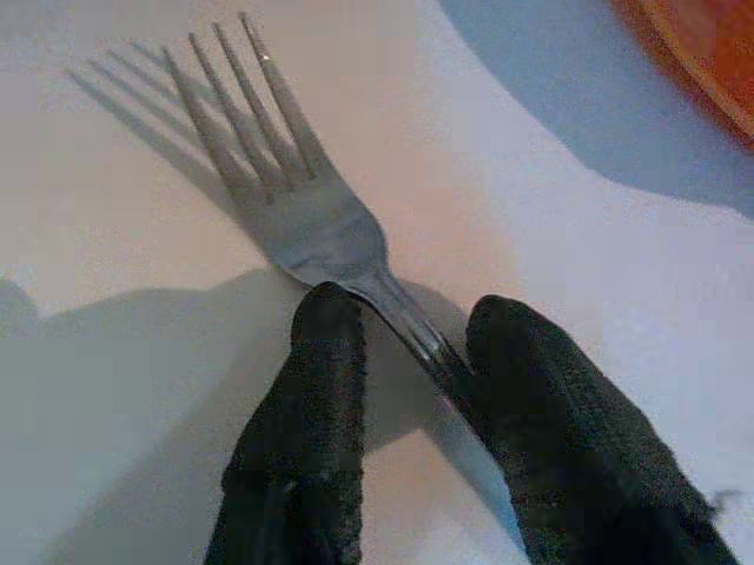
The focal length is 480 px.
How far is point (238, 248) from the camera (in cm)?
11.2
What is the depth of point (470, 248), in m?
0.117
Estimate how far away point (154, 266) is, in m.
0.110
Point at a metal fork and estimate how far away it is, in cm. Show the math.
Pixel: (315, 230)
Endpoints: (285, 270), (372, 215)
Apparent size = √((372 − 285)² + (270 − 215)²) = 103 px
Physical size ≈ 2.4 cm
Depth = focal length × physical size ÷ apparent size = 480 × 2.4 ÷ 103 = 11.2 cm
